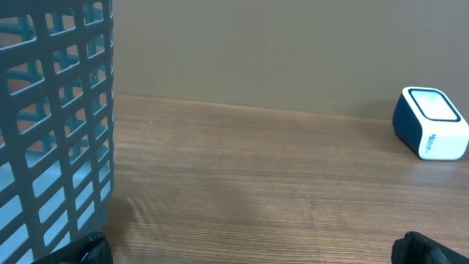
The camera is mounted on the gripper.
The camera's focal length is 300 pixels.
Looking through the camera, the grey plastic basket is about 15.8 cm away.
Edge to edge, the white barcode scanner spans 14.2 cm.
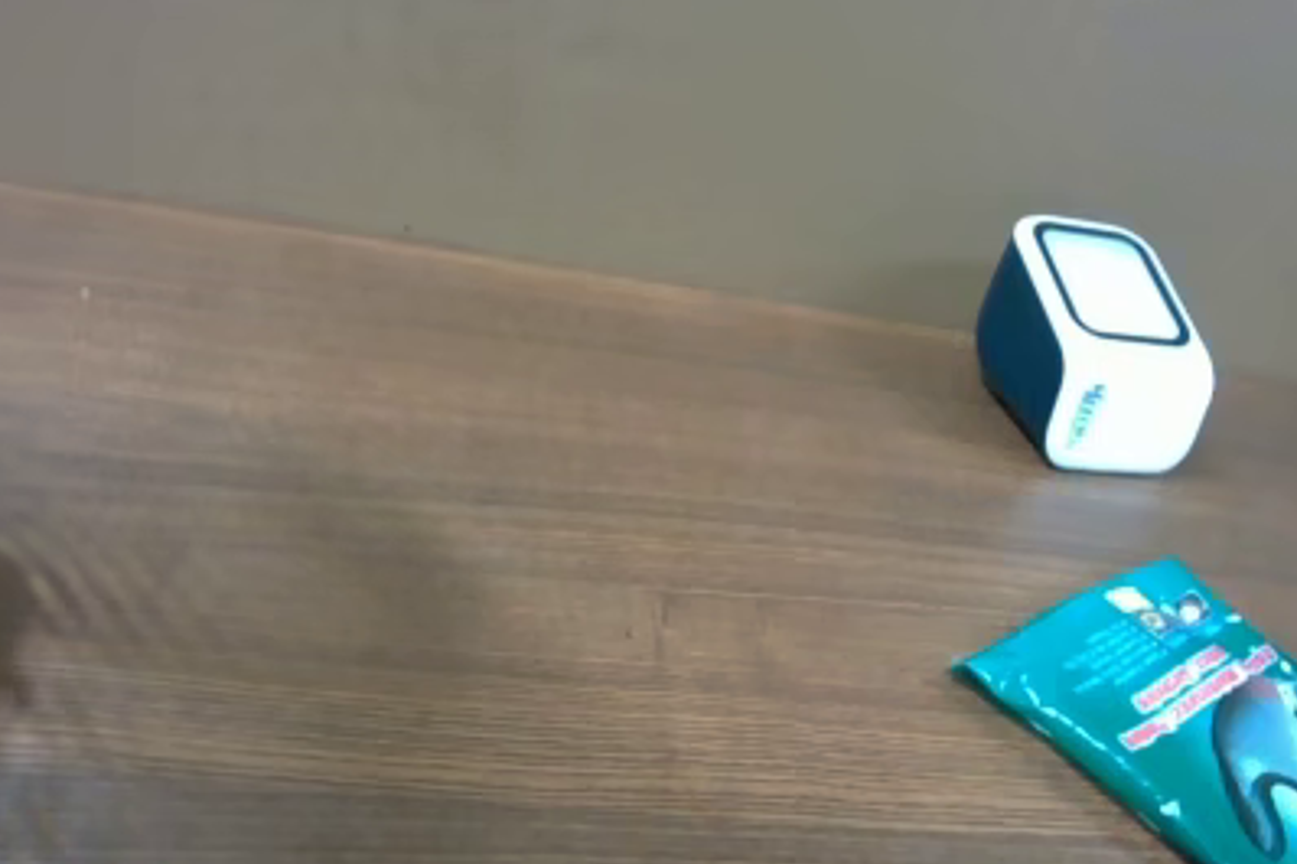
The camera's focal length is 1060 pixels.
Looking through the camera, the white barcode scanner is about 50.5 cm away.
